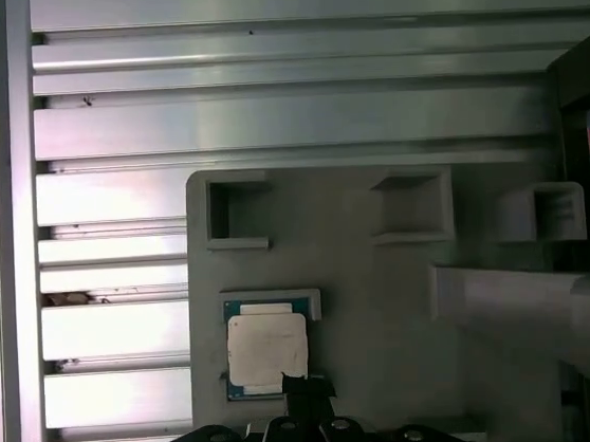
### point 186,226 further than 5 in from cam
Yep

### I want the one farther from the camera, point 290,350 or point 410,141.
point 410,141

### What is the direct line distance between point 22,422 and point 57,357 in inches? Just the number.
1.6

